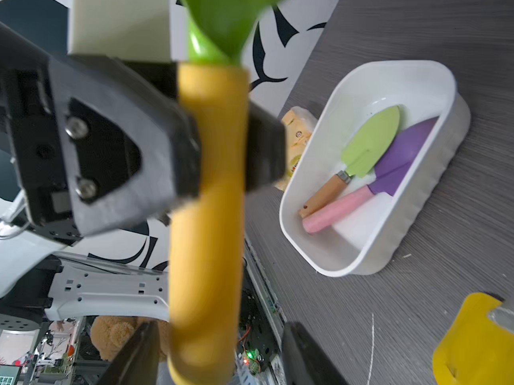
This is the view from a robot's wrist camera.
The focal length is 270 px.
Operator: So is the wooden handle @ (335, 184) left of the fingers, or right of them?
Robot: right
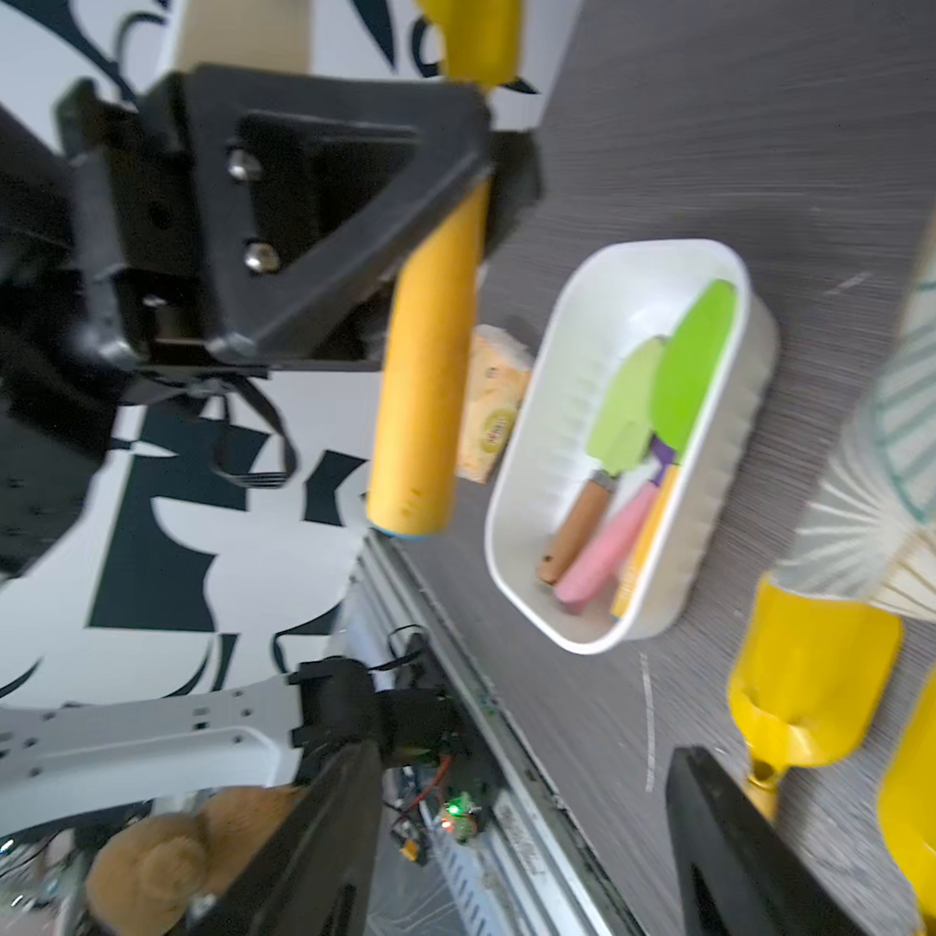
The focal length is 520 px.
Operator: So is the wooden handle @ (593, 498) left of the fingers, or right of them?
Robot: right
